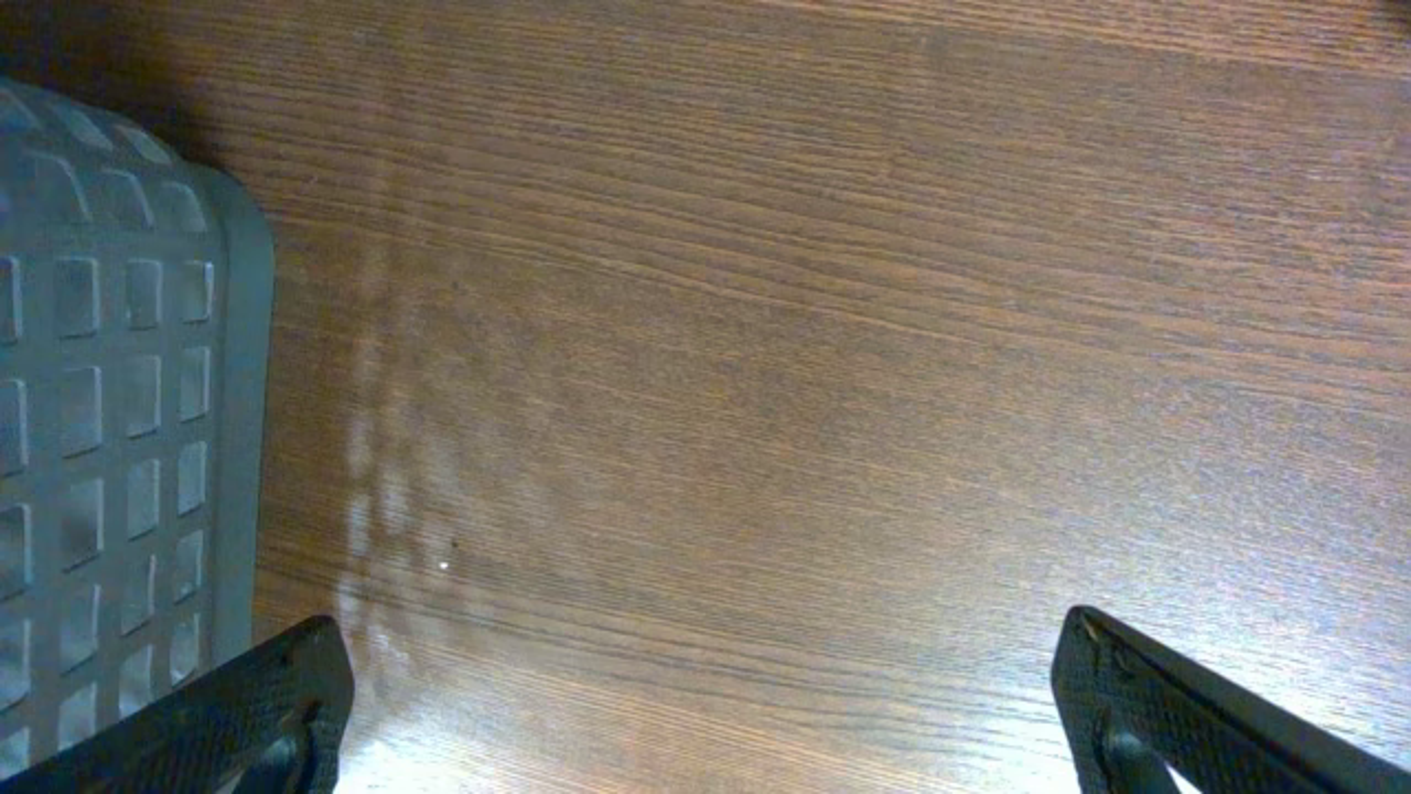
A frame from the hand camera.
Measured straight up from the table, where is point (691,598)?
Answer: around 0.000 m
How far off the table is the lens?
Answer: around 0.276 m
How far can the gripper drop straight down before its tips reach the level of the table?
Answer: around 0.189 m
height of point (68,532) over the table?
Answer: around 0.100 m
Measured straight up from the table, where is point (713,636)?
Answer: around 0.000 m
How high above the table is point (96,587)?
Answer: around 0.091 m
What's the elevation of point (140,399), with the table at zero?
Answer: around 0.072 m
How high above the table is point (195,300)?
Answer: around 0.048 m
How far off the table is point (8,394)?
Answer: around 0.116 m
